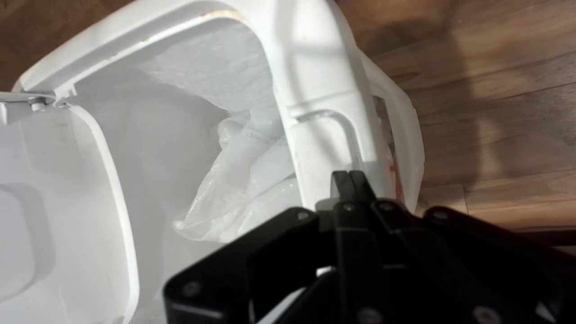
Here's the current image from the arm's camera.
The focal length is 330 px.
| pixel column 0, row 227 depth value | 284 millimetres |
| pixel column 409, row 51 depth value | 640 millimetres |
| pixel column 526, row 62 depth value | 568 millimetres |
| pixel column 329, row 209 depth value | 144 millimetres |
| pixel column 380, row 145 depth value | 170 millimetres |
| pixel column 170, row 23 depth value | 229 millimetres |
